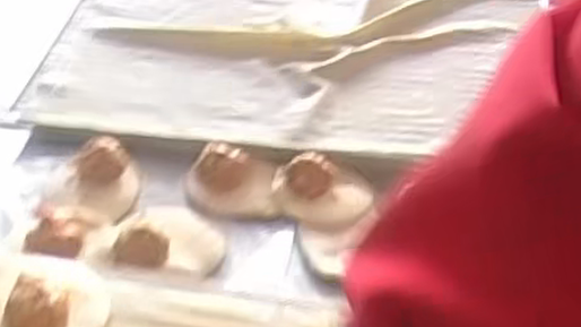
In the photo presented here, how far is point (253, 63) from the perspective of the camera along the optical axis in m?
0.90

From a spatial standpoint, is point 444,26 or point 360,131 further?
point 444,26

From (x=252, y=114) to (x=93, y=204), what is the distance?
20.0 cm

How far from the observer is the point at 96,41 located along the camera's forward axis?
3.031 ft

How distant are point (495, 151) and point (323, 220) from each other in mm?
522

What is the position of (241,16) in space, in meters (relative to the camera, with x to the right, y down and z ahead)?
(-0.059, -0.177, 0.988)

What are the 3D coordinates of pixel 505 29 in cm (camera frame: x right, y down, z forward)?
(26.4, -16.4, 101.4)

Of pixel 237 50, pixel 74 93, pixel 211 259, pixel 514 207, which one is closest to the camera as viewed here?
pixel 514 207

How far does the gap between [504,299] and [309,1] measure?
0.87m

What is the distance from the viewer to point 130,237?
658mm

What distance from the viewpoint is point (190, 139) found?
0.79 m

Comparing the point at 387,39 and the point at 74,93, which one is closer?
the point at 74,93

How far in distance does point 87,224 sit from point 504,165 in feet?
1.76

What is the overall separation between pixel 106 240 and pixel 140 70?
259 millimetres

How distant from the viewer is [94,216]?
69.9cm

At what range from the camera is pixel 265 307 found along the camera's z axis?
58.1cm

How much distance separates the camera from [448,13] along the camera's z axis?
1020 millimetres

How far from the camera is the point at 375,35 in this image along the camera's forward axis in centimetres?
95.7

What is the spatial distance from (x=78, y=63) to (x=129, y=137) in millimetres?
144

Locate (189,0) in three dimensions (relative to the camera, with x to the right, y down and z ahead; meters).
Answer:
(-0.126, -0.203, 1.022)

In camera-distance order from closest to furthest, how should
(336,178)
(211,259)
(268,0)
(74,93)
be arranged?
1. (211,259)
2. (336,178)
3. (74,93)
4. (268,0)

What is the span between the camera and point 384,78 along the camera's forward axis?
2.931ft

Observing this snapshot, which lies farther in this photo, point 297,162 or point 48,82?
point 48,82
